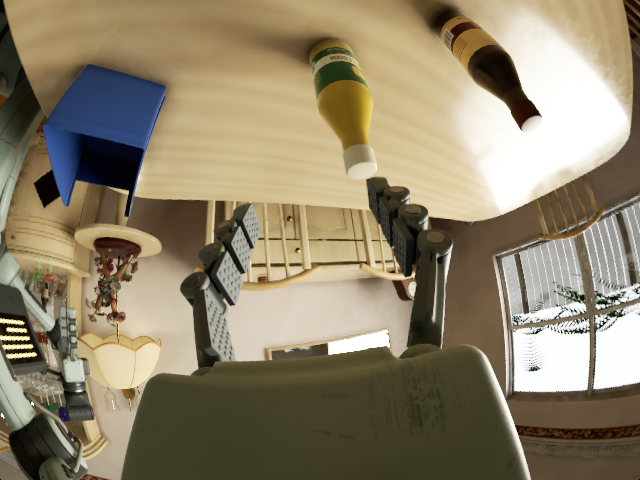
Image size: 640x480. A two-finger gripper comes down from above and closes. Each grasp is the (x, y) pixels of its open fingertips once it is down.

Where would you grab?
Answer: [[502, 115], [522, 82]]

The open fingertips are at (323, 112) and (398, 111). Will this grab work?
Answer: No

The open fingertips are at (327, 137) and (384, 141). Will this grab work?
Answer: Yes

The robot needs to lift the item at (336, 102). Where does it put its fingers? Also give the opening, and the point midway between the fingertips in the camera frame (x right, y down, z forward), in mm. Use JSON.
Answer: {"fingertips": [[322, 142], [386, 140]], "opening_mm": 61, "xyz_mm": [33, -91, 206]}

